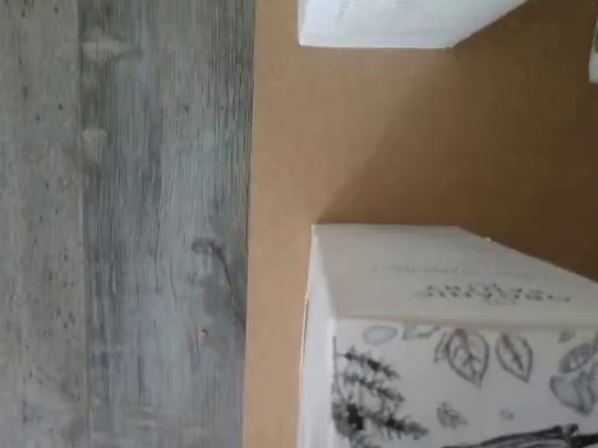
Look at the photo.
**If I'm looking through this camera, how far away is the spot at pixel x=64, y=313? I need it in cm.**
Maybe 36.5 centimetres.

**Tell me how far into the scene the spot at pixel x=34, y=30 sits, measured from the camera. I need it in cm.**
34.8 centimetres or so.

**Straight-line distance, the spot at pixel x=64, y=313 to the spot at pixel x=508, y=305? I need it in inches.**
Roughly 11.7 inches in a straight line.

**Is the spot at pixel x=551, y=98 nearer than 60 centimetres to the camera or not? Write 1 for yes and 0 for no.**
1

